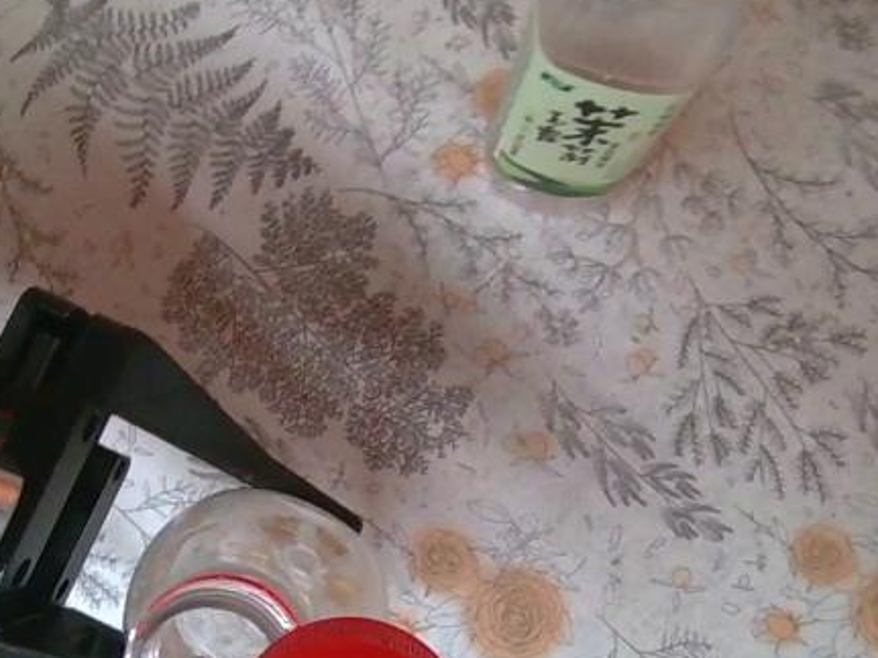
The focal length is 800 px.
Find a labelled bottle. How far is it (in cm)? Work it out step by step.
Position in the image: (626, 33)
Edges: (526, 30), (698, 88)
Span in the image = sqrt((698 - 526)^2 + (88 - 30)^2) = 182 px
Physical span ≈ 5.9 cm
Depth = focal length * physical span / span in the image = 800 * 5.9 / 182 = 25.9 cm
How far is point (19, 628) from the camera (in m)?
0.19
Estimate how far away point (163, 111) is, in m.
0.38
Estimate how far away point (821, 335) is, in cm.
36.6
